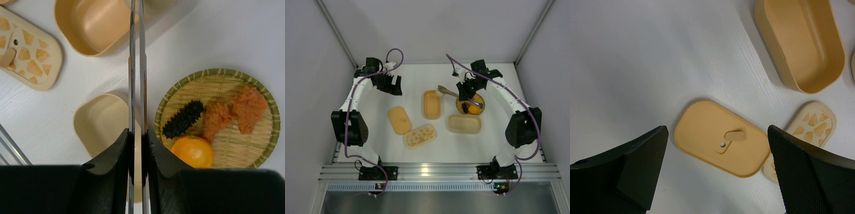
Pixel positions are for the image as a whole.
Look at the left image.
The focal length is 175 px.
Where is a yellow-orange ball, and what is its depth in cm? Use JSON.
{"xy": [192, 151], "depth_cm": 25.5}
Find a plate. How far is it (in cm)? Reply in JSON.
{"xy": [271, 134], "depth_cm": 24.9}
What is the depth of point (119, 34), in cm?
27.0
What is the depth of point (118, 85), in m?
0.29
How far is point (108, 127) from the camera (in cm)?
31.3
